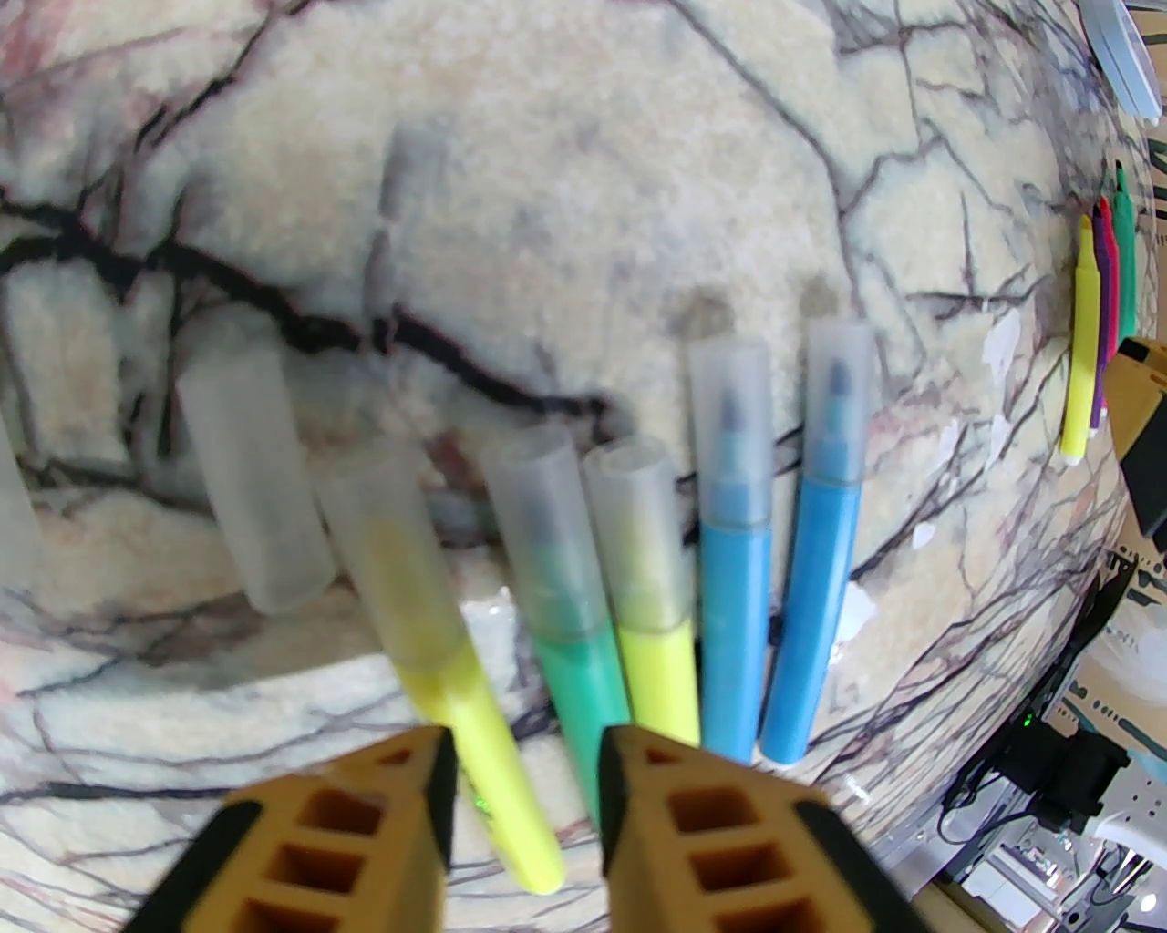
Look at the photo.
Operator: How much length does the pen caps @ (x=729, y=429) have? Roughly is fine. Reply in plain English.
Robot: It measures roughly 4 cm.
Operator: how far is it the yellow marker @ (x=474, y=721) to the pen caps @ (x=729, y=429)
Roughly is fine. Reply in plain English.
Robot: Around 7 cm.
